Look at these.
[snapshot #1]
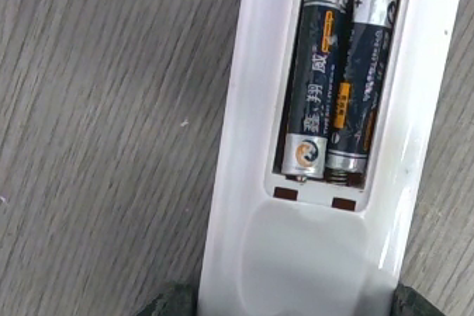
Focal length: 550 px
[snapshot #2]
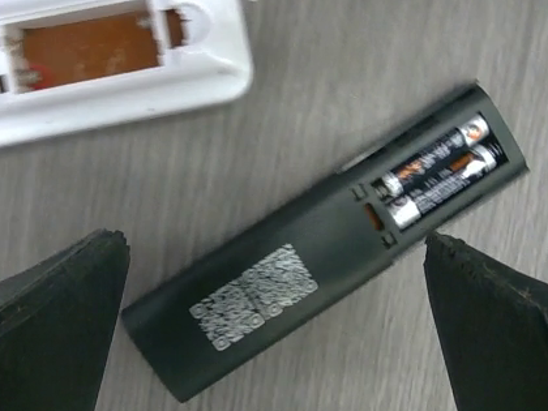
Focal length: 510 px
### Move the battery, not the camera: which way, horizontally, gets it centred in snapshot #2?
left

